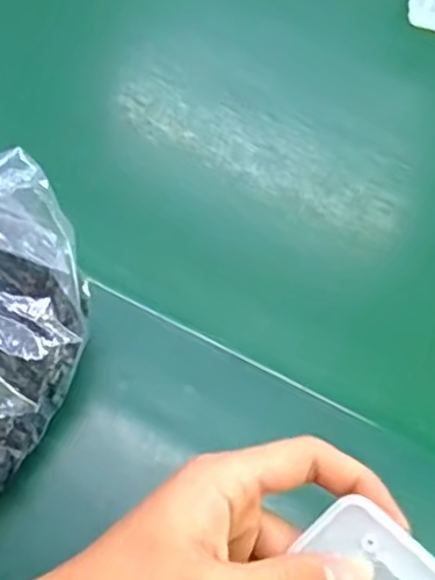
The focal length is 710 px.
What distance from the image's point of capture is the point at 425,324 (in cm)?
100.8

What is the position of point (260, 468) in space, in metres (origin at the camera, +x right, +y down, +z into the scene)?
(0.016, 0.065, 0.257)

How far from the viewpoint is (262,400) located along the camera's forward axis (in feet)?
1.152

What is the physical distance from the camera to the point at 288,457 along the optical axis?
10.25 inches

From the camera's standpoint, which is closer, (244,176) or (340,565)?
(340,565)

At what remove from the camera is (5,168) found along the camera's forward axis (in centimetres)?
30.9

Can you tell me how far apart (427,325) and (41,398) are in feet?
2.598

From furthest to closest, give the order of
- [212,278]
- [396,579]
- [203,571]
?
[212,278], [396,579], [203,571]

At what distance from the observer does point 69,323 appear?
0.313 m

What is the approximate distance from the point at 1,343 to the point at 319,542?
0.154m

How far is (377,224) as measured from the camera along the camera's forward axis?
0.433m

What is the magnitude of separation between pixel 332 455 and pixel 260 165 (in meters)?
0.228

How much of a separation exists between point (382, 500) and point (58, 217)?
177mm

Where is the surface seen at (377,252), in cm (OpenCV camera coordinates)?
(9.3, -2.1, 42.8)

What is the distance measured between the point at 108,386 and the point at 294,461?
4.81 inches

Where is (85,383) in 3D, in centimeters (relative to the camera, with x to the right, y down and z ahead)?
(-6.6, 4.6, 34.8)

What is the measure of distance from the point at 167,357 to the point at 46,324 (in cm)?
7.1

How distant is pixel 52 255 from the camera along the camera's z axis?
0.312m

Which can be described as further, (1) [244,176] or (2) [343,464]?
(1) [244,176]

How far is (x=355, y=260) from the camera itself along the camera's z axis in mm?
424

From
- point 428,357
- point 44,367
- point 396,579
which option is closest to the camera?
point 396,579

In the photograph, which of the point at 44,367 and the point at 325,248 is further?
the point at 325,248

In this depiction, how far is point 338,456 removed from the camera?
0.264m
